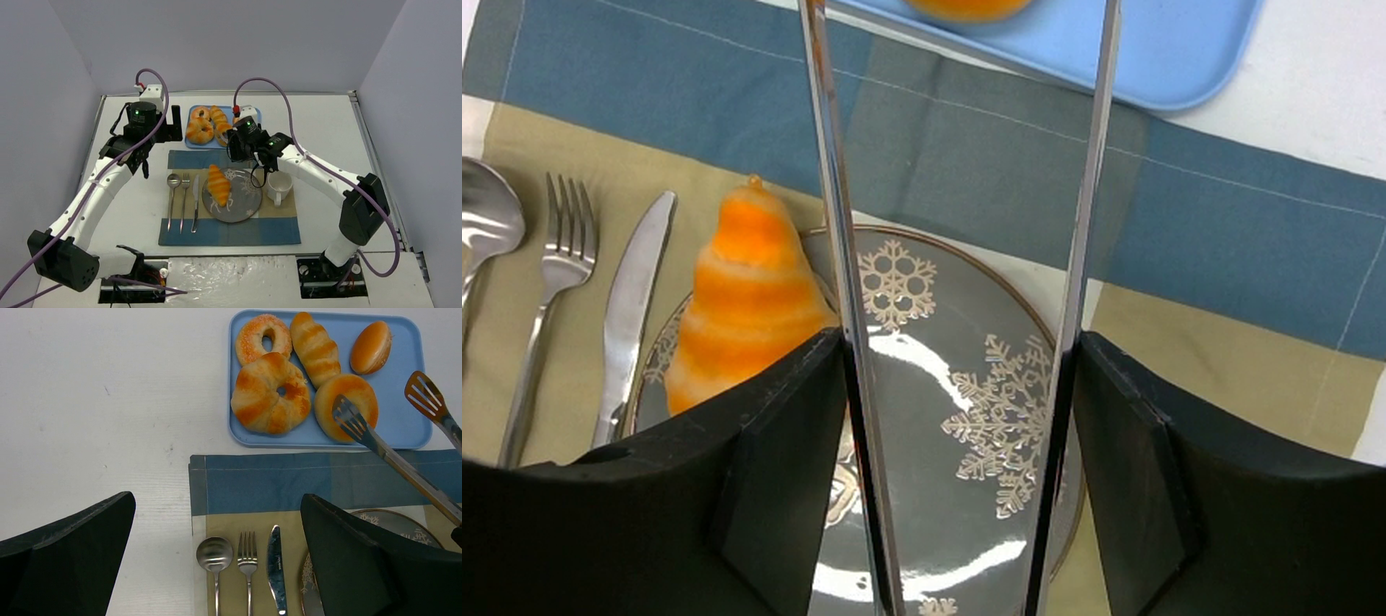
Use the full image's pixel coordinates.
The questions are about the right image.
(1) Moving forward 1.9 centimetres along where it's aimed, does the hand stay short of the plate at (978, 461)?
Solution: yes
(2) Side of the plate at (978, 461) with respect to the end effector: left or right?
Solution: right
